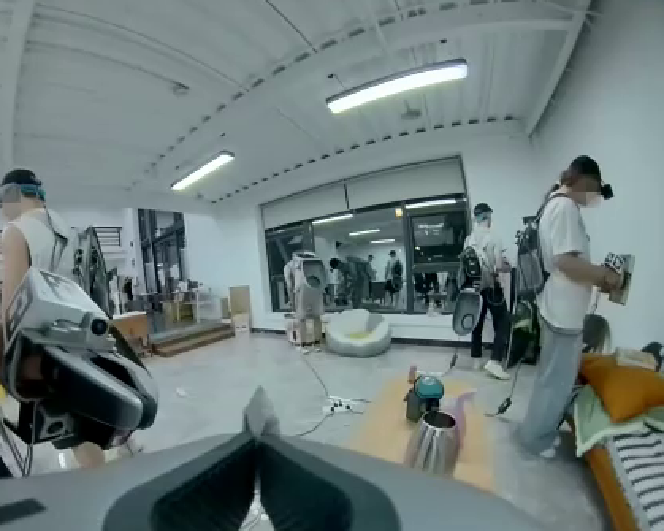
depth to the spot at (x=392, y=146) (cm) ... 333
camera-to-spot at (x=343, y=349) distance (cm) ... 292
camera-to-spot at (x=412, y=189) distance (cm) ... 342
